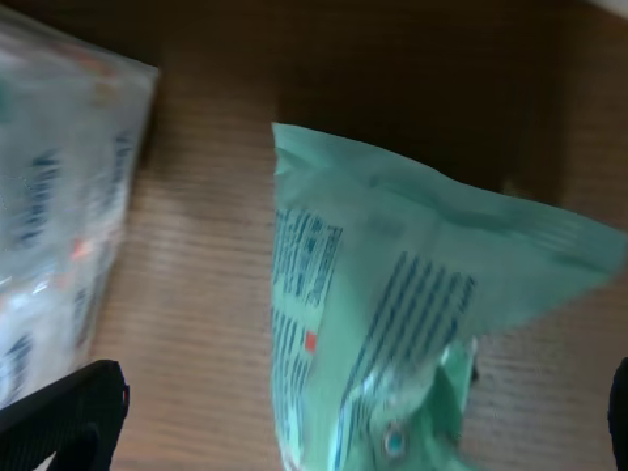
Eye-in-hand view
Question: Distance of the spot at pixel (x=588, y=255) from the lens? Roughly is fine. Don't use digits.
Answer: nine centimetres

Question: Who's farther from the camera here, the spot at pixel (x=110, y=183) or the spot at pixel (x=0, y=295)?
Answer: the spot at pixel (x=110, y=183)

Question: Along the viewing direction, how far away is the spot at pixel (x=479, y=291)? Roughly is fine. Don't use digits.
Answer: nine centimetres

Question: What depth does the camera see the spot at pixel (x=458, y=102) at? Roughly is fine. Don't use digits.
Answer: eleven centimetres

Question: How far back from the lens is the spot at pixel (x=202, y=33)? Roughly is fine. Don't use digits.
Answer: eleven centimetres

